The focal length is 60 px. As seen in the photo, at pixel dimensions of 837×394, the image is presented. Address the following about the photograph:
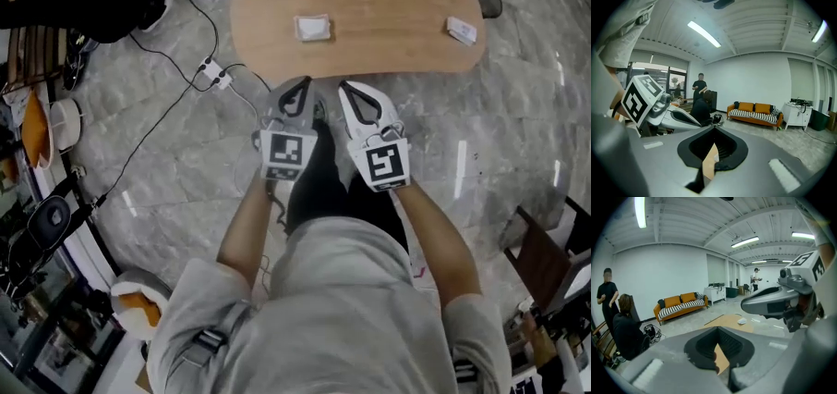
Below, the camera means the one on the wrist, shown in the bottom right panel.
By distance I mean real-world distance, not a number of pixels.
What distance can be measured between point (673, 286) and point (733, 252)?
356.5 centimetres

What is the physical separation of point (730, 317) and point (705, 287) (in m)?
2.050

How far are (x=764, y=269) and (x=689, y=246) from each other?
555.9cm

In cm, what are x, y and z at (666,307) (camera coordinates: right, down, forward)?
(-148.4, 29.0, 142.8)

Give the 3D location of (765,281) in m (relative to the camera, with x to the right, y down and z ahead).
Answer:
(4.261, -1.385, 3.990)

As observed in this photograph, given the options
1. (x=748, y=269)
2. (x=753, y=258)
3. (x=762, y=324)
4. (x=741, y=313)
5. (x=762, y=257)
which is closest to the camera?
(x=762, y=324)

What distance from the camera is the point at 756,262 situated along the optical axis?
3479mm

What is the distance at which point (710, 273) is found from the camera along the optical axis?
2.844 metres

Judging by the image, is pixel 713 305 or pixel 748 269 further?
pixel 748 269

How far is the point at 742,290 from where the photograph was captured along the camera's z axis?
3.887 metres

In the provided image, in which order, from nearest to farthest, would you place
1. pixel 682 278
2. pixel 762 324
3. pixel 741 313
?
pixel 762 324 → pixel 741 313 → pixel 682 278

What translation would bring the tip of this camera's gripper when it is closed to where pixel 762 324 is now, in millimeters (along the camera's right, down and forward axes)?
(1048, 576, 948)

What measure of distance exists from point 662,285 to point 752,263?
5652 mm

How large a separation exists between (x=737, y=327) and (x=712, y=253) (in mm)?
3280

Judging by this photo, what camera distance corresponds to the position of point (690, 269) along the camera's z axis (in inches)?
80.75

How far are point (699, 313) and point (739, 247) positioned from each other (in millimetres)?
3617

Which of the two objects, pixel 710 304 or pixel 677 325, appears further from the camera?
pixel 710 304

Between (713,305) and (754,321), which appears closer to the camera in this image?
(754,321)

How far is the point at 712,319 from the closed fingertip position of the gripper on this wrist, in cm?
150.6

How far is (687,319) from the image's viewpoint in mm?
1506

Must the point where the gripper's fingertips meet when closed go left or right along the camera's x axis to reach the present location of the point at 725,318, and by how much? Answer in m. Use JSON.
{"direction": "right", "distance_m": 0.125}

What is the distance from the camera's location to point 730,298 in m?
3.403

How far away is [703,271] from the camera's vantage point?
8.043 feet

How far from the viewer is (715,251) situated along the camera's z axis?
243.5cm

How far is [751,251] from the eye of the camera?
2231 mm

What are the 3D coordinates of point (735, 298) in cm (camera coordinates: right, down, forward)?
(116.6, 2.5, 332.3)

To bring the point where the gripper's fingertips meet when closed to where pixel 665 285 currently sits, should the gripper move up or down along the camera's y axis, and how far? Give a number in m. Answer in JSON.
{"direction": "up", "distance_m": 0.468}
